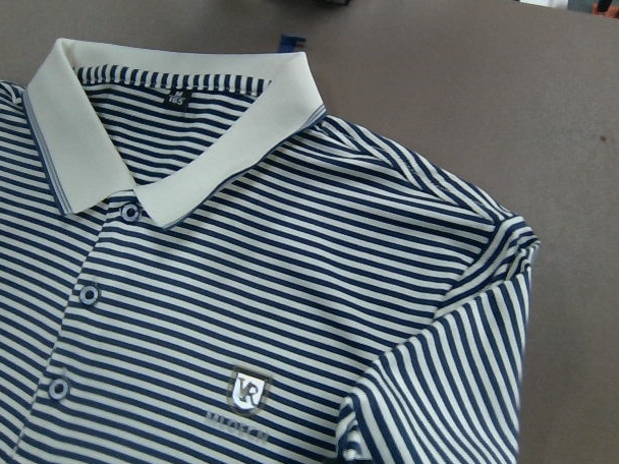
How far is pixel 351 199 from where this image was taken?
0.26 m

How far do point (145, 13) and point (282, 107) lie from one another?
0.428 ft

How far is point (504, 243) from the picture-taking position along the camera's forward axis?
22.9 cm

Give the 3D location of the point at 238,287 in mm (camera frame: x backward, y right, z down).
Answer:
(-252, -38, 30)

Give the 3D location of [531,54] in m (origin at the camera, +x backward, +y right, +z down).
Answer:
(-0.272, 0.129, -0.103)

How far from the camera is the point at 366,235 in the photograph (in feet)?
0.83

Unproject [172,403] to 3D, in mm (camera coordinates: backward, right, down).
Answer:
(-234, -68, 86)

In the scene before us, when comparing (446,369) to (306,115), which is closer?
(446,369)

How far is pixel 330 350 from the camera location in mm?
236

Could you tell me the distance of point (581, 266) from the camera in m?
0.23

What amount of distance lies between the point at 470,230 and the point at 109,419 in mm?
205

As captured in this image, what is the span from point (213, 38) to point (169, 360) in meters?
0.20

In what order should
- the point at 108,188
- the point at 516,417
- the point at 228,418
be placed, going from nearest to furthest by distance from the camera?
the point at 516,417
the point at 228,418
the point at 108,188

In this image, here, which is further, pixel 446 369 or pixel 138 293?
pixel 138 293

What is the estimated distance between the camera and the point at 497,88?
26.9 cm

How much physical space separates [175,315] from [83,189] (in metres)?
0.10

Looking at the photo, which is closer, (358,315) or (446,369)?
(446,369)

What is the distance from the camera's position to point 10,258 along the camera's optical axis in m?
0.27

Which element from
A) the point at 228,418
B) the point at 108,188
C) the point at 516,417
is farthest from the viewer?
the point at 108,188

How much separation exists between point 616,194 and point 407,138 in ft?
0.36

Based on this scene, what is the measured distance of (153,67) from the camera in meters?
0.29

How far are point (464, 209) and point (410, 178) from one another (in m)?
0.03

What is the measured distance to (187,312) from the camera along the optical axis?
0.25 meters
